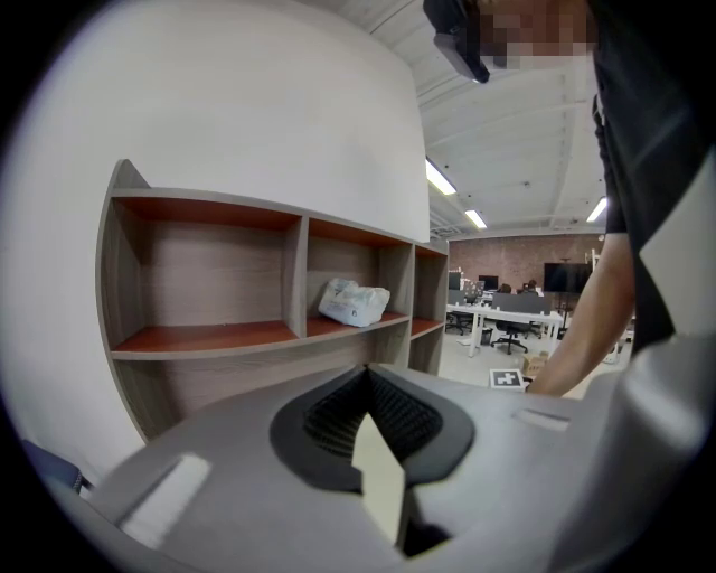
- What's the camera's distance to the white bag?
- 357 millimeters
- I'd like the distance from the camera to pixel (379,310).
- 368 millimeters
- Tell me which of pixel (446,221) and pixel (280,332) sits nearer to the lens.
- pixel (280,332)
